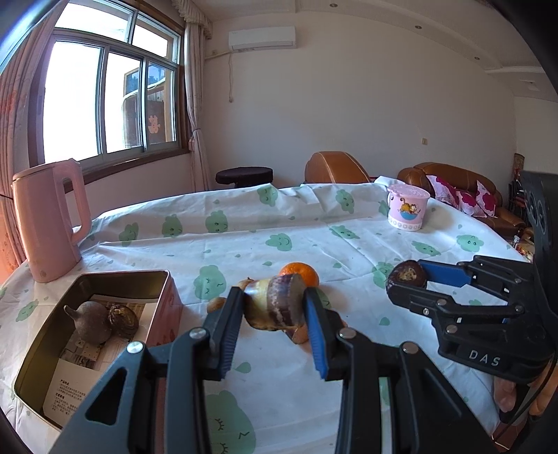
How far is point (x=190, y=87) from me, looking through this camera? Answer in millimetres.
1682 millimetres

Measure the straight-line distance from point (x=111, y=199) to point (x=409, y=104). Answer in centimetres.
321.3 centimetres

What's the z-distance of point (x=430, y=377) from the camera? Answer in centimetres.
4.6 centimetres

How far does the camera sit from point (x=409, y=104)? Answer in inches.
73.8 inches

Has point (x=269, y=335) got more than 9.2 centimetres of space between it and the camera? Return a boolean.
true

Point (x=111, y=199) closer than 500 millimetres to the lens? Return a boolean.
false

